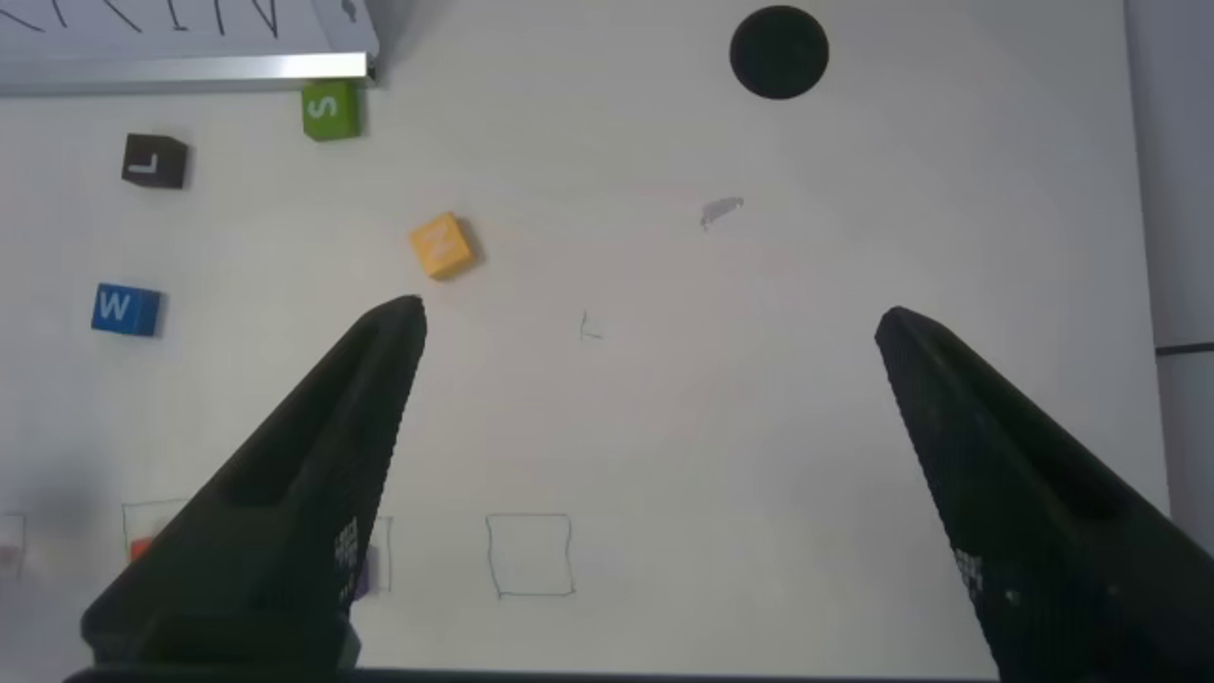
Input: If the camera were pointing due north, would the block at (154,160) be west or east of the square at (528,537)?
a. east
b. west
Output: b
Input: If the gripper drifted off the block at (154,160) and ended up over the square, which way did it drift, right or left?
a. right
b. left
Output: a
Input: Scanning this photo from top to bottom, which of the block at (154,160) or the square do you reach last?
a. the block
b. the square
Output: b
